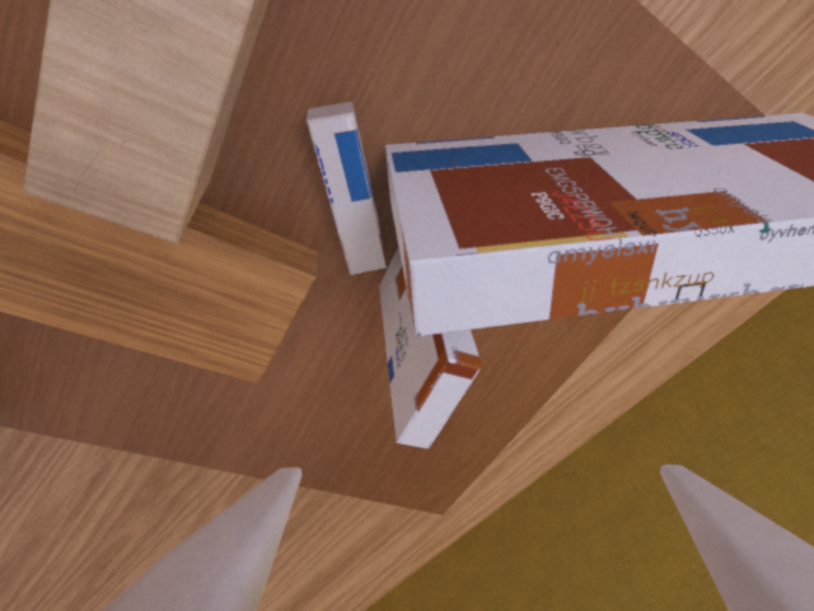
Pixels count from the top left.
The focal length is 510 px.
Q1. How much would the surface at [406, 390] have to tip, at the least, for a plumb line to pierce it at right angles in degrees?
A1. Around 90 degrees.

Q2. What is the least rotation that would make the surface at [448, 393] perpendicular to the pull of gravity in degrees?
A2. Around 0 degrees.

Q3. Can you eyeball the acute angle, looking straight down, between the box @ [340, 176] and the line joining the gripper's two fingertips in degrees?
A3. Around 83 degrees.

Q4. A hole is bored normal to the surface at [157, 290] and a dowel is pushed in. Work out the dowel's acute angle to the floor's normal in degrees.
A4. Around 0 degrees.

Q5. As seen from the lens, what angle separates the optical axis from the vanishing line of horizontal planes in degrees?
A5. Around 54 degrees.

